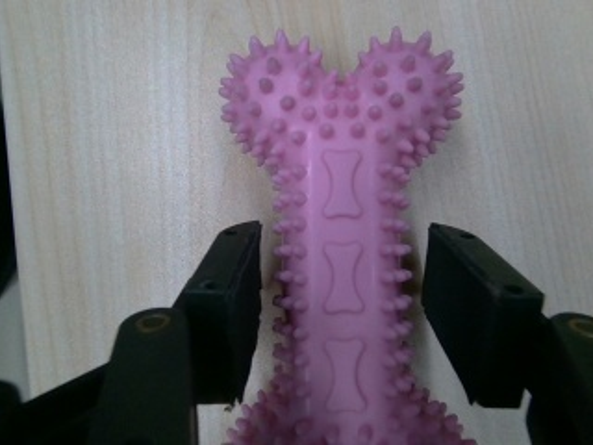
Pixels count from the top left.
Operator: How far away does the spot at pixel column 497, row 165 sit from the point where this was shot? Reply in plain English.
Robot: Close to 4.6 inches.
Operator: is the spot at pixel column 86, row 30 further away than 10 inches from cam
Robot: no
Operator: Is it the spot at pixel column 214, row 353 or the spot at pixel column 195, row 175 that's closer to the camera? Reply in plain English.
Robot: It's the spot at pixel column 214, row 353.
Operator: Find which of the spot at pixel column 356, row 43 and the spot at pixel column 228, row 369 lies farther from the camera. Reply in plain English.
Robot: That's the spot at pixel column 356, row 43.
Operator: How far does the spot at pixel column 228, row 369 sit from the spot at pixel column 195, row 175? Reply in plain English.
Robot: approx 2.7 inches
Operator: Give me the range from the camera to the spot at pixel column 97, row 329. Reply in plain English.
Robot: Somewhere near 4.7 inches.
Operator: The spot at pixel column 497, row 165 to the spot at pixel column 356, row 43, how far? Reply in plain English.
Robot: The distance is about 2.2 inches.
Operator: Estimate the distance that separates the spot at pixel column 214, row 353 and the spot at pixel column 86, row 30. Reply in plain English.
Robot: Straight line: 4.5 inches.
